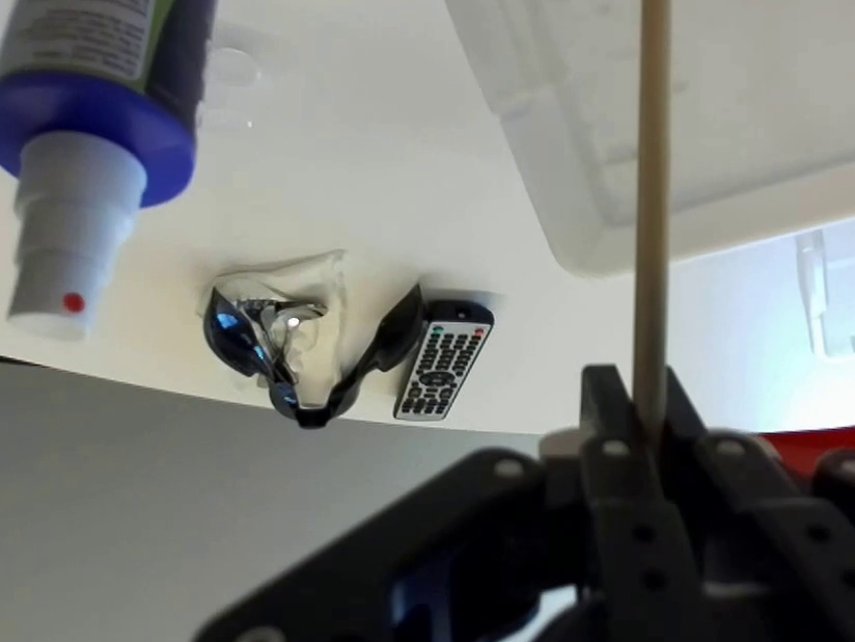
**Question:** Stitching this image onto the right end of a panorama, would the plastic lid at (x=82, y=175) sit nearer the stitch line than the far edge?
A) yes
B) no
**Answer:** A

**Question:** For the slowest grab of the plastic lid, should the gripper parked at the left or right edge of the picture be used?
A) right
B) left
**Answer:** A

